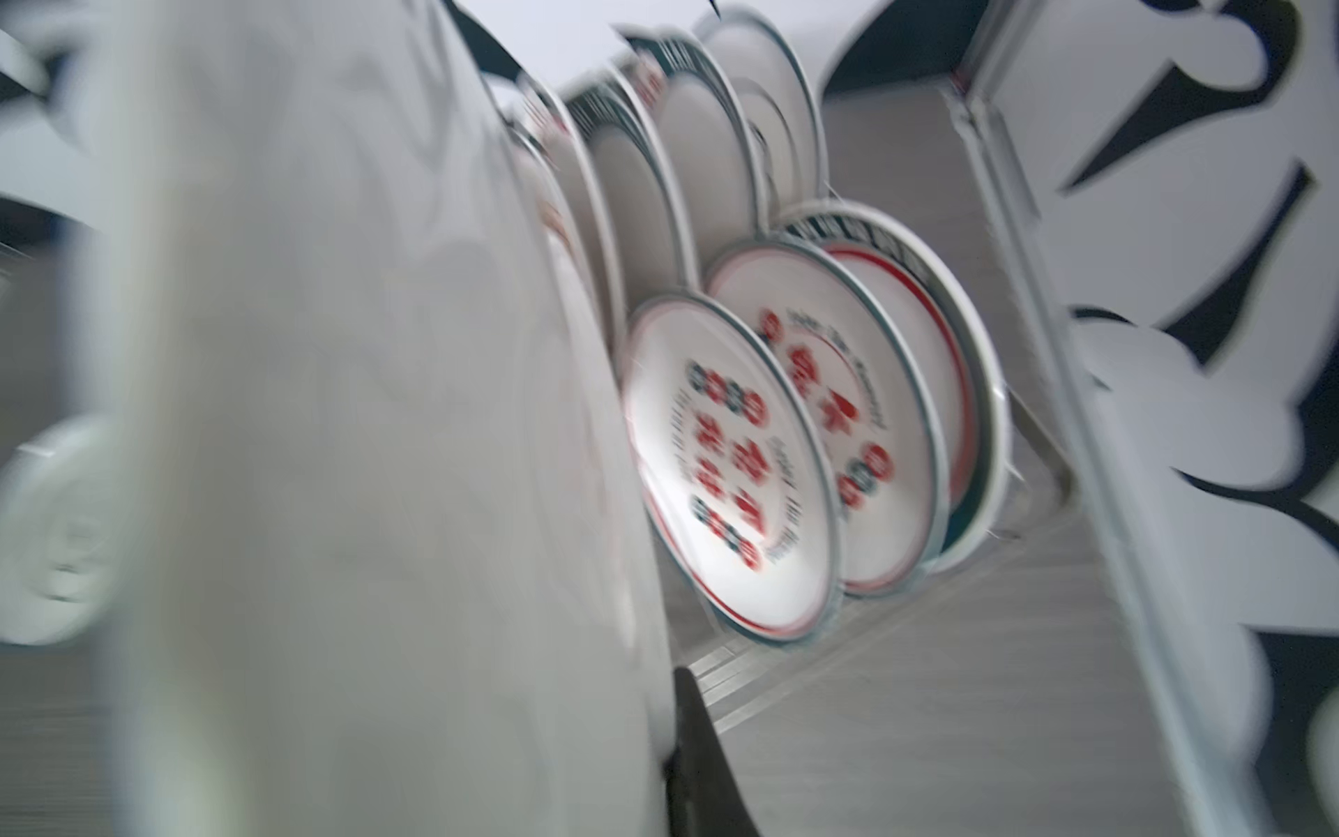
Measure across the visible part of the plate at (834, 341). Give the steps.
Actual span ≈ 16.6 cm
Opposite edges: (770, 238), (923, 568)
Span in pixels = √((923 − 770)² + (568 − 238)²) = 364 px
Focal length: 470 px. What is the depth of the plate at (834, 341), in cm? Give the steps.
Distance = focal length × actual span ÷ span in pixels = 470 × 16.6 ÷ 364 = 21.4 cm
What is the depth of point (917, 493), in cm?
21.2
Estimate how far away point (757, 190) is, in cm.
26.6
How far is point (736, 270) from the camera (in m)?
0.262
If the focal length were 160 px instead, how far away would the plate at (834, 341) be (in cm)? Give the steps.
Distance = focal length × actual span ÷ span in pixels = 160 × 16.6 ÷ 364 = 7.3 cm
